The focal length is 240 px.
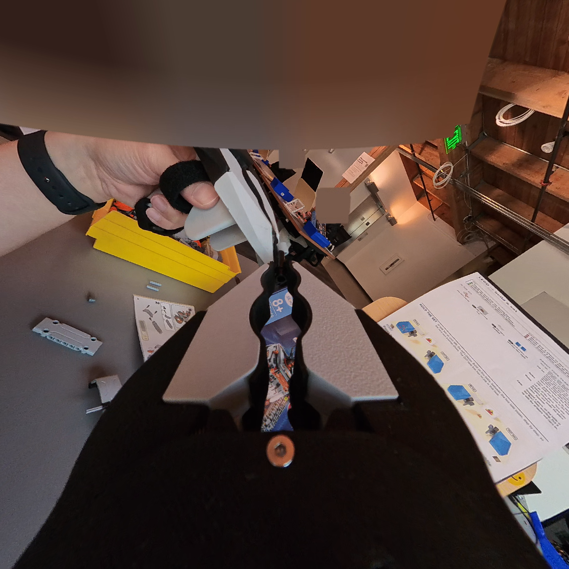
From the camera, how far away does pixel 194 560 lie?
38 millimetres

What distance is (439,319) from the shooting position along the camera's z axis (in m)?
0.46

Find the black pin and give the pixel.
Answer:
(281, 278)

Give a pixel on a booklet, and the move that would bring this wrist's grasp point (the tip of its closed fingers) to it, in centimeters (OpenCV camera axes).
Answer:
(160,320), offset (-23.0, 8.0, 29.1)

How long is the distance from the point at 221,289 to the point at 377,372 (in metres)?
0.63

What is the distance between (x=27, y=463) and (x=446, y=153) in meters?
5.01

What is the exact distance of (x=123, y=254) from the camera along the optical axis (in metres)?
0.47

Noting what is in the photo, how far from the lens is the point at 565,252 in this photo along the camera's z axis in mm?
3307

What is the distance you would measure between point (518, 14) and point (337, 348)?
4.05 metres

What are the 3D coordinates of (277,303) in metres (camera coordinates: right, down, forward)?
(-0.014, 0.039, 0.486)

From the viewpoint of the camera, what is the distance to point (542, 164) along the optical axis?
3211 mm

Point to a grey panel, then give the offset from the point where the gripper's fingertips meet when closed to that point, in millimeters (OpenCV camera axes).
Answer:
[66,337], offset (-286, 83, 162)

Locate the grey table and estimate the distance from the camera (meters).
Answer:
(46, 277), 0.354 meters

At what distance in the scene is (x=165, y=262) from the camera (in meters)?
0.51

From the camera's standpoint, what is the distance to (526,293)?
3.46 metres

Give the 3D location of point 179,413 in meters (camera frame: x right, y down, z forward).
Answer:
(-0.027, 0.033, 0.061)

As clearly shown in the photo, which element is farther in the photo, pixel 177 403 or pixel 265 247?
pixel 265 247

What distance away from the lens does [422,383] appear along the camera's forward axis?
0.222ft

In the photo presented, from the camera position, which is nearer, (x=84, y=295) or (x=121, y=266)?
(x=84, y=295)

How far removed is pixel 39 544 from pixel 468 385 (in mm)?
525

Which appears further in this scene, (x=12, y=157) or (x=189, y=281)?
(x=189, y=281)
